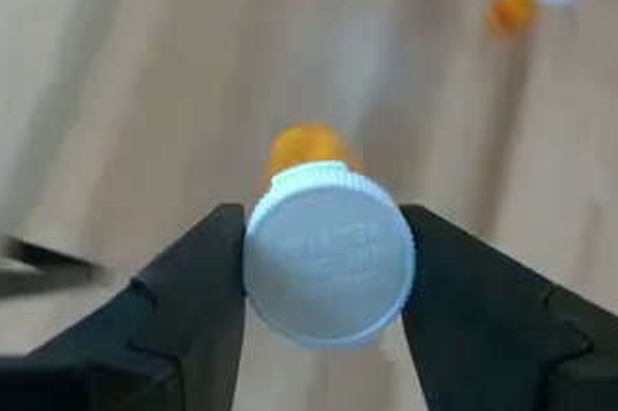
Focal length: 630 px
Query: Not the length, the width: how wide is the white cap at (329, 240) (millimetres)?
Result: Roughly 24 mm
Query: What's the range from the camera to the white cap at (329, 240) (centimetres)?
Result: Roughly 8.8 cm
